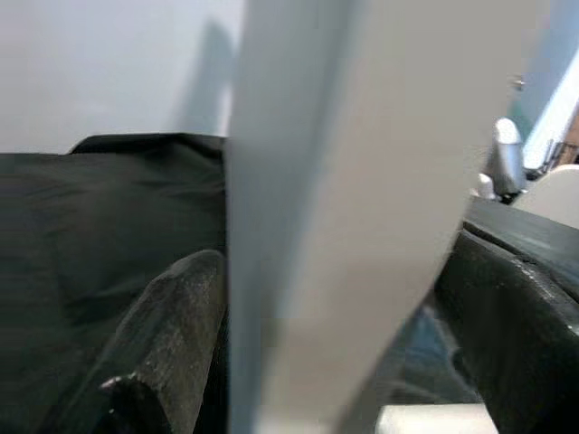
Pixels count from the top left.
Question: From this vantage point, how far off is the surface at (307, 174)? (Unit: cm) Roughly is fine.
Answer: Roughly 7 cm.

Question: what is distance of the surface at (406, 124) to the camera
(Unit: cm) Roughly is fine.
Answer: Roughly 6 cm.

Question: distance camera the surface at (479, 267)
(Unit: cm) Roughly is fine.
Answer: Roughly 8 cm.

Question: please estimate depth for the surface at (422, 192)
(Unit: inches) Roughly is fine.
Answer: Roughly 3 in.

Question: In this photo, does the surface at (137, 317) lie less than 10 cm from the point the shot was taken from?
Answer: Yes.

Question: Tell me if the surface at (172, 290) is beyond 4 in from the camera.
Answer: No.

